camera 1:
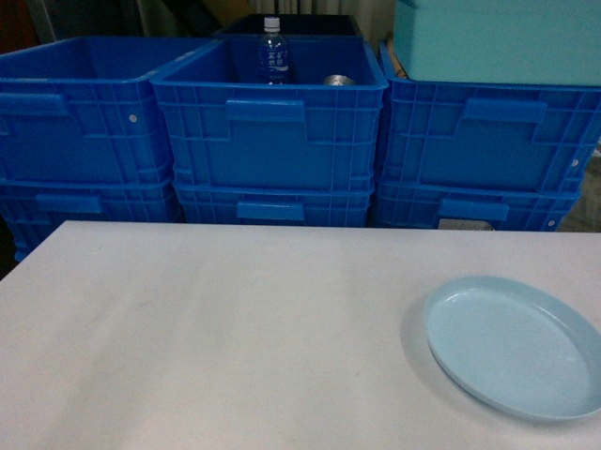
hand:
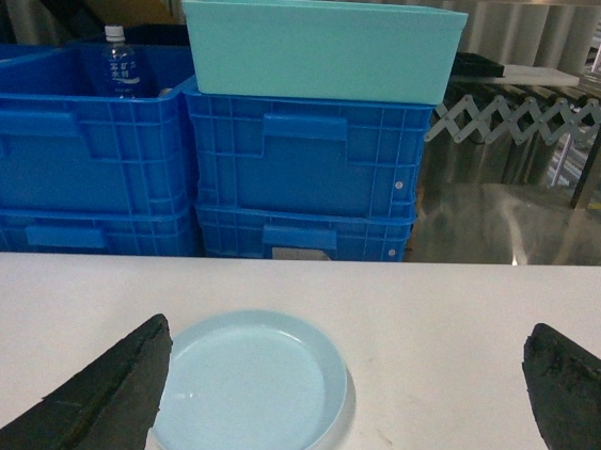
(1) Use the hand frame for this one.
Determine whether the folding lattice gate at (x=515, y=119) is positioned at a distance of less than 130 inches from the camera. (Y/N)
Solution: Y
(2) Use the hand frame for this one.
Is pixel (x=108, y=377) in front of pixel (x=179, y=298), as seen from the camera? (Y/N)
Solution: Y
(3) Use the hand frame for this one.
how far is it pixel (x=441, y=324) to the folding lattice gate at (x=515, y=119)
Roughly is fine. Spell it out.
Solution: forty-seven inches
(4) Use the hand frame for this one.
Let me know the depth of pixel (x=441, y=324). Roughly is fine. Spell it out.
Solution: nineteen inches
